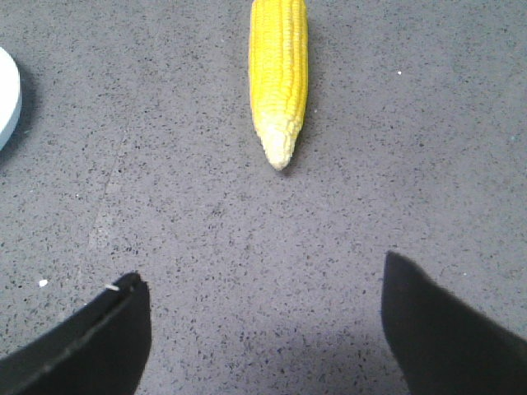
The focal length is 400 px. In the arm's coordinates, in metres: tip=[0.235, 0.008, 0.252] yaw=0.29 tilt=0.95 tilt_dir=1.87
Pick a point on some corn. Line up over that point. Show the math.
Corn: at (278, 20)
Where the gripper would land: (276, 381)
Error right in the picture ≈ 0.011 m
Error up in the picture ≈ 0.258 m
Picture right, in the arm's axes = (cos(yaw), sin(yaw)) = (cos(0.29), sin(0.29)) = (0.958, 0.286)
Picture up, in the arm's axes = (-sin(yaw), cos(yaw)) = (-0.286, 0.958)
Move = error right × picture right + error up × picture up = 0.011 × (0.958, 0.286) + 0.258 × (-0.286, 0.958) = (-0.063, 0.250) m
Goal = tip + move = (0.235, 0.008) + (-0.063, 0.250) = (0.172, 0.258) m
Length of the move = √((-0.063)² + 0.250²) = 0.258 m
Lined up before moving (within 0.02 m)? 0.258 ≥ 0.02, so no
